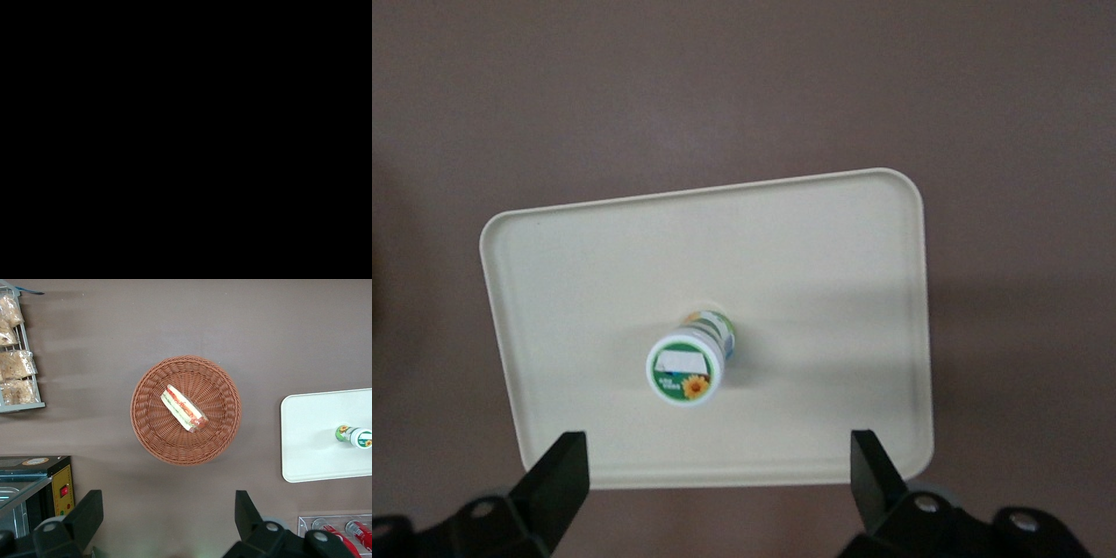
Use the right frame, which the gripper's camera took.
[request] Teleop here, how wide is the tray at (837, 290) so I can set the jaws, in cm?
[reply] 27.5
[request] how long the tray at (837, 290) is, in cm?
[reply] 38.7
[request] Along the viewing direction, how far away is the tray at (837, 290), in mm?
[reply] 379
